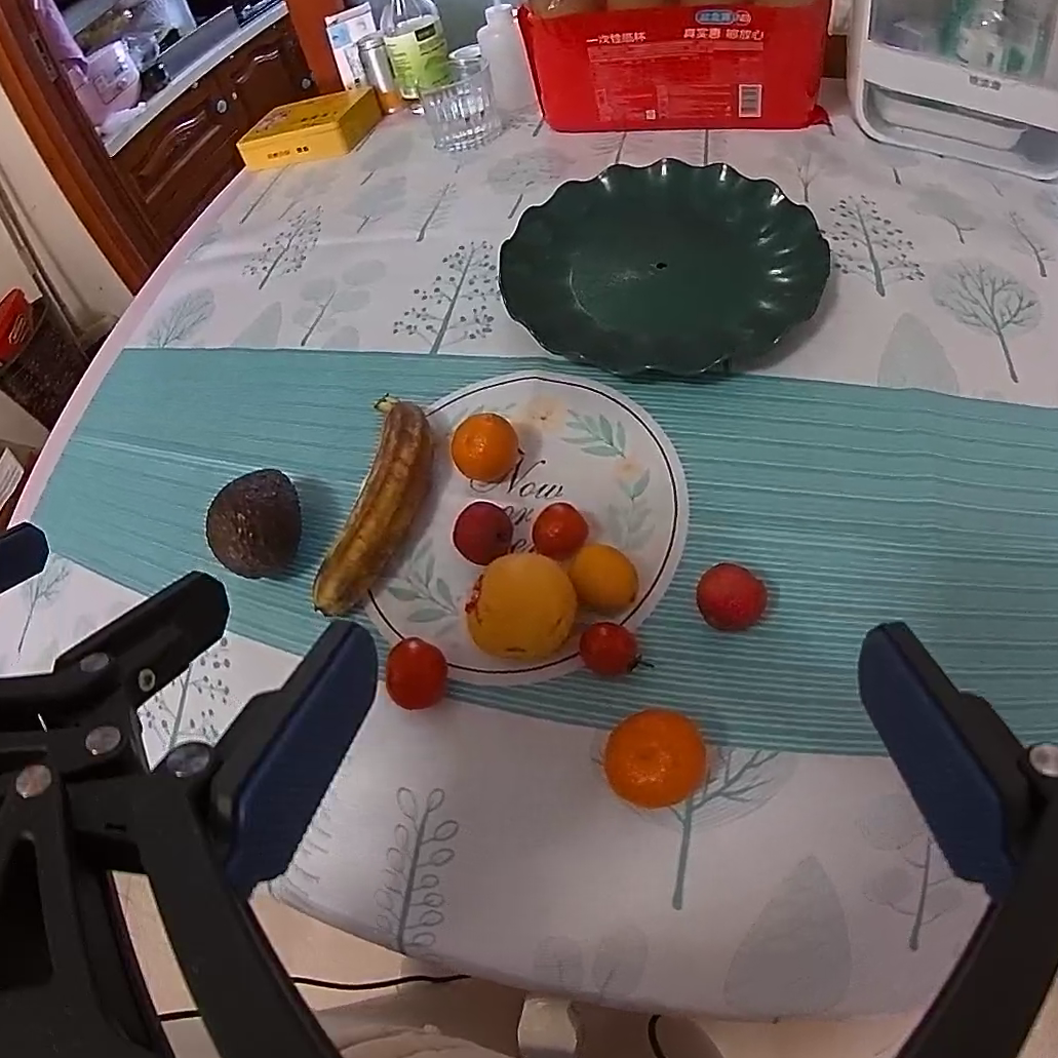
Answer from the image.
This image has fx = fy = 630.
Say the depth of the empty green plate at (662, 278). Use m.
roughly 0.446 m
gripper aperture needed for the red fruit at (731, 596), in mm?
roughly 36 mm
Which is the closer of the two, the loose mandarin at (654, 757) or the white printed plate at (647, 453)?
the loose mandarin
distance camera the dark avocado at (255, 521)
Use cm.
roughly 31.8 cm
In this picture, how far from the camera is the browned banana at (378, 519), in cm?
roughly 33.0 cm
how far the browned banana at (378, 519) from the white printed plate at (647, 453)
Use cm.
roughly 16.1 cm
